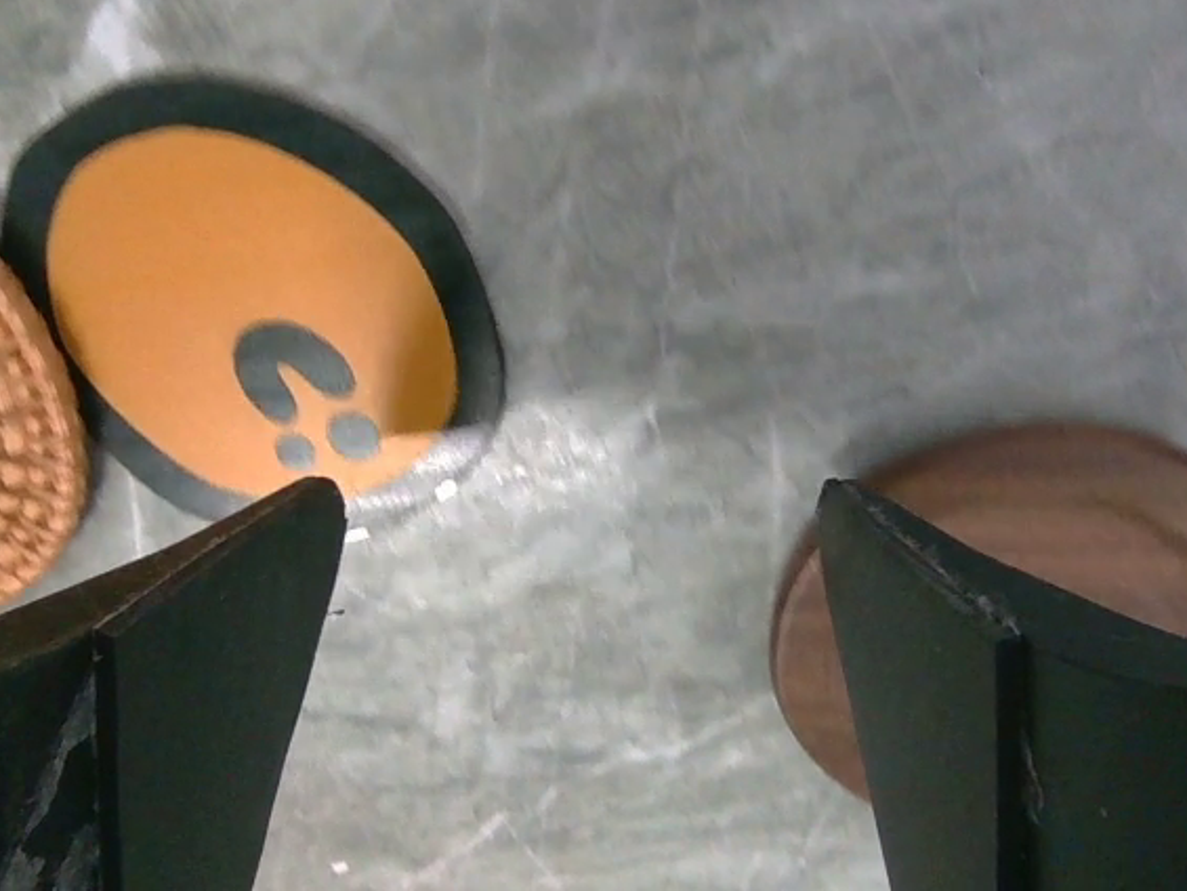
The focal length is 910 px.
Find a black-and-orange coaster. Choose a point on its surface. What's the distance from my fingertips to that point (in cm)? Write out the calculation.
Where the fingertips would meet: at (578, 497), depth ≈ 14.9 cm
Black-and-orange coaster: at (240, 259), depth ≈ 15.5 cm
Ahead = object depth - fingertip depth = 15.5 - 14.9 = 0.6 cm
Right of the fingertips ≈ -5.8 cm
Down from the fingertips ≈ -4.0 cm
Total distance = √(ahead² + right² + down²) = √(0.6² + (-5.8)² + (-4.0)²) = 7.1 cm
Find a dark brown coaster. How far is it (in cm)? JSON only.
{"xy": [1089, 503], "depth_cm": 14.9}
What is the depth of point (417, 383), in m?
0.160
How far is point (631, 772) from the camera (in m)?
0.192
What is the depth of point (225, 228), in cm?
15.3
